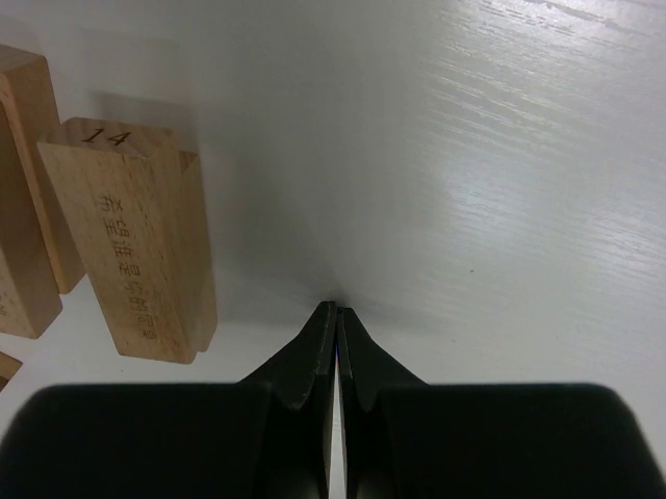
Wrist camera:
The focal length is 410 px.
Out of the spot at pixel <281, 341> and the spot at pixel <387, 225>, which one is the farther away? Use a full sentence.

Looking at the spot at pixel <281, 341> and the spot at pixel <387, 225>, the one further back is the spot at pixel <281, 341>.

Tell me the distance from the viewpoint to the spot at pixel <483, 192>. In cm, please. Use a full sentence.

The range from the camera to the spot at pixel <483, 192> is 11.5 cm.

How far from the camera would you say the spot at pixel <130, 99> is? In cm, please. Use a full sentence.

As far as I can tell, the spot at pixel <130, 99> is 10.6 cm from the camera.

Is the spot at pixel <54, 265> located more distant from the camera compared to the spot at pixel <84, 238>?

Yes.

How far do you reckon the spot at pixel <54, 265> is from the spot at pixel <483, 192>? In cm, please. Use a full sentence.

The segment joining the spot at pixel <54, 265> and the spot at pixel <483, 192> has a length of 13.3 cm.

For this image, is the spot at pixel <92, 193> less than 20 cm away from the camera?

Yes.

Could you work out the distance between the spot at pixel <92, 193> and the spot at pixel <387, 225>? In cm, please. Use a full sentence.

The spot at pixel <92, 193> and the spot at pixel <387, 225> are 7.8 cm apart.

